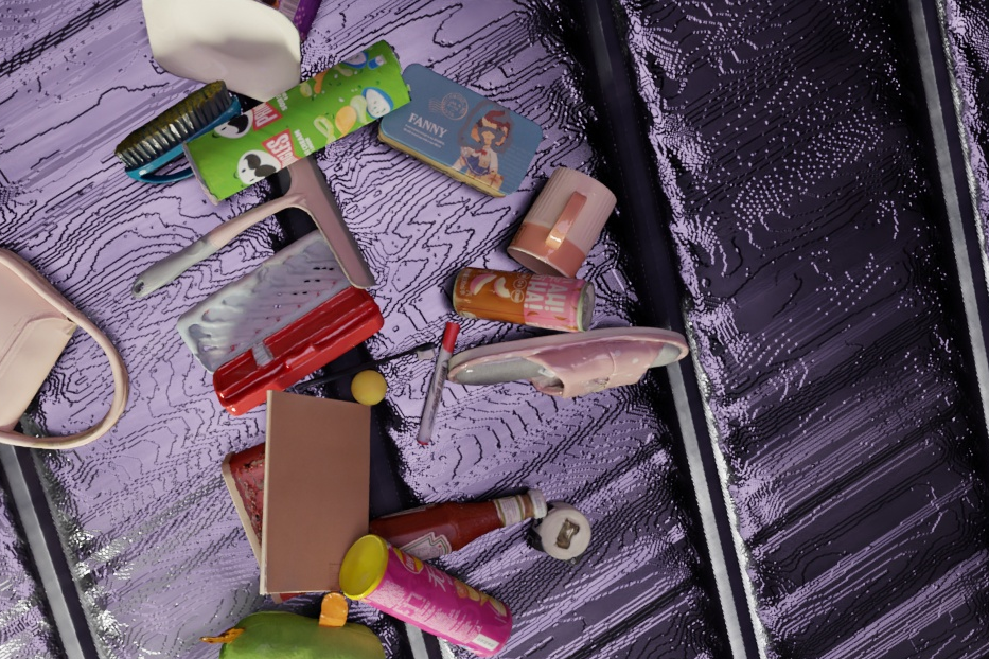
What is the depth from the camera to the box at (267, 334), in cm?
105.6
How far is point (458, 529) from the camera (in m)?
1.090
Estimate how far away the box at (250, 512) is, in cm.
108.0
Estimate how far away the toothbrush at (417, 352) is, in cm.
108.0
